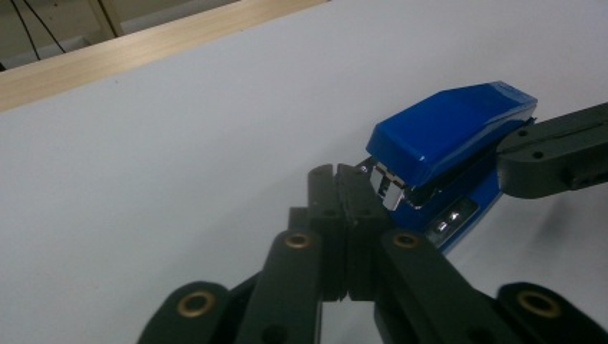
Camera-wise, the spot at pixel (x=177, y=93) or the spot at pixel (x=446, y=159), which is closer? The spot at pixel (x=446, y=159).
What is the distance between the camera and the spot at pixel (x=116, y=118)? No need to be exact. 20 cm.
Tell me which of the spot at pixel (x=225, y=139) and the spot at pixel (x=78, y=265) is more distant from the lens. The spot at pixel (x=225, y=139).
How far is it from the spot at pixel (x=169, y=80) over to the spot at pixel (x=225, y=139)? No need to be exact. 8 cm.
